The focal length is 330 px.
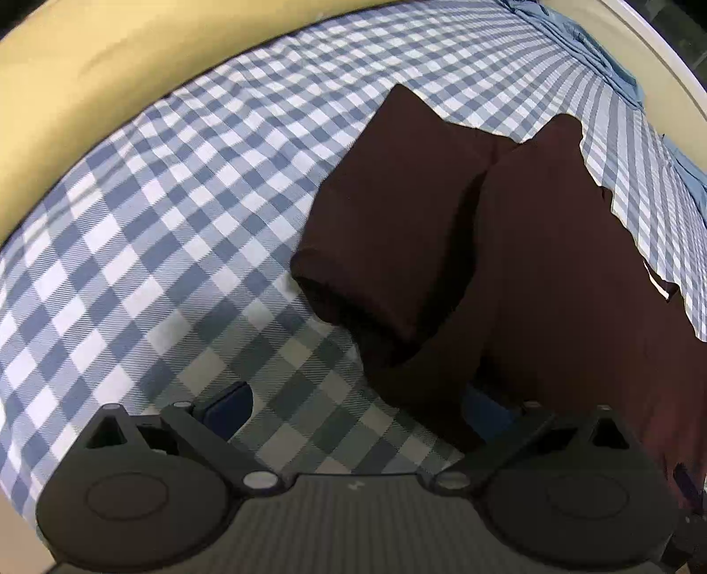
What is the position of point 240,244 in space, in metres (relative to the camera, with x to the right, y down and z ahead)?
(-0.072, -0.038, 0.192)

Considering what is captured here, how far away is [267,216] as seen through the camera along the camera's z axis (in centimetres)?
20.2

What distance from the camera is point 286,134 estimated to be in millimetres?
226

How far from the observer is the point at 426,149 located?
23.4 cm

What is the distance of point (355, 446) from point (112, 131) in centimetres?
30.1

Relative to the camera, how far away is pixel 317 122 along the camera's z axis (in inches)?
9.39

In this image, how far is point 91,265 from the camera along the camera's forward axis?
0.16m

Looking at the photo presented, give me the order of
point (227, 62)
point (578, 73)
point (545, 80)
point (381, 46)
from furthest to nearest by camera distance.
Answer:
1. point (578, 73)
2. point (545, 80)
3. point (381, 46)
4. point (227, 62)

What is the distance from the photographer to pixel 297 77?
253mm

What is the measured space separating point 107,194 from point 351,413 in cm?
22.3

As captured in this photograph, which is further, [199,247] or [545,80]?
[545,80]

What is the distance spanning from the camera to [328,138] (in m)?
0.24

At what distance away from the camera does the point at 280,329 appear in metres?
0.18

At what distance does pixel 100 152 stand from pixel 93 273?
110mm

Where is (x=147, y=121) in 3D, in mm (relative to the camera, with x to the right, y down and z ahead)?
(-173, -152, 197)

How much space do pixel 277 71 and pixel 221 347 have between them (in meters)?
0.26

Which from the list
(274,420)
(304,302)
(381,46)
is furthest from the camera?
(381,46)

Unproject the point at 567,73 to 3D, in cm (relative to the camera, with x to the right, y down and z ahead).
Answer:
(47.8, -52.9, 48.2)

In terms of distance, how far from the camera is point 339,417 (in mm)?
177

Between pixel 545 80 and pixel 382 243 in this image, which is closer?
pixel 382 243

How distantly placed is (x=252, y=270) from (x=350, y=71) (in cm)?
24.2

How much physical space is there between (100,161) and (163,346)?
16.4 centimetres
